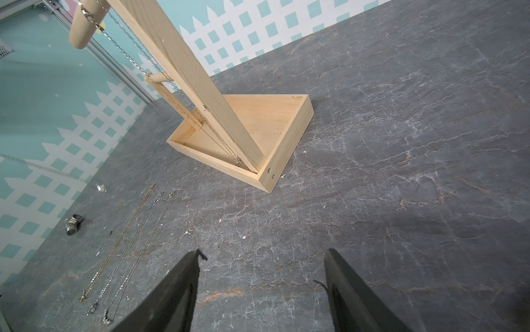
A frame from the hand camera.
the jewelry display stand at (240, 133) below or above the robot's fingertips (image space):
above
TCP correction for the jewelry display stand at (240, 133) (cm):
left: 2.7, up: 1.6
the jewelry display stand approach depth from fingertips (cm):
15.3
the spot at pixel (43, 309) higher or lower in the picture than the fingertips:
lower
